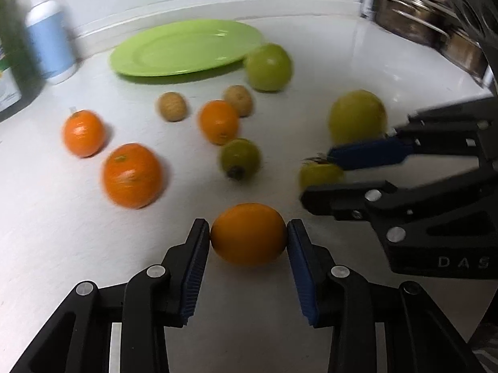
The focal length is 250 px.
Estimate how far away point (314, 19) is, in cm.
47.8
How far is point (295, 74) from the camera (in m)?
0.276
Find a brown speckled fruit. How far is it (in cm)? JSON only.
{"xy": [171, 104], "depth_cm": 19.8}
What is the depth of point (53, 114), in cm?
23.1
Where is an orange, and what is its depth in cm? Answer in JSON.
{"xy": [249, 233], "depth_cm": 10.7}
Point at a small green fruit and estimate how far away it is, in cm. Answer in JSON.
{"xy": [240, 157], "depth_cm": 15.3}
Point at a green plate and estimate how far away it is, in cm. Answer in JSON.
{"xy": [184, 47], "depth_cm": 32.8}
